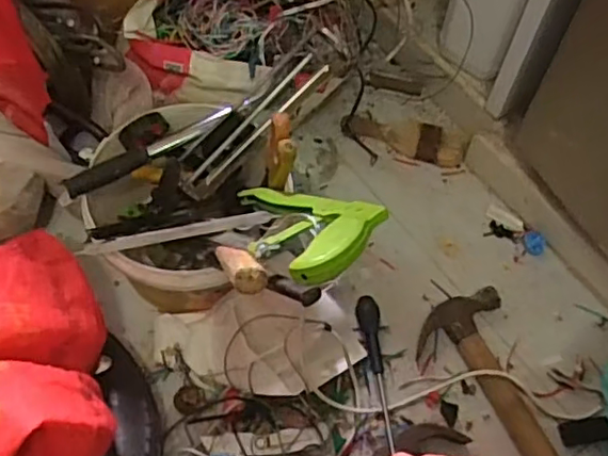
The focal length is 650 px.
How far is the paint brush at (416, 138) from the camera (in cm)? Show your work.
Edge pixels: (349, 126), (466, 151)
True size across the view ≈ 17.6 cm
Size in the image = √((466 - 349)² + (151 - 126)²) = 120 px
Depth = focal length × true size / size in the image = 650 × 17.6 / 120 = 95.3 cm
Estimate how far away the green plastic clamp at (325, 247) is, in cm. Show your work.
Edge pixels: (237, 195), (389, 216)
True size across the view ≈ 14.9 cm
Size in the image = √((389 - 237)² + (216 - 195)²) = 153 px
Depth = focal length × true size / size in the image = 650 × 14.9 / 153 = 63.3 cm
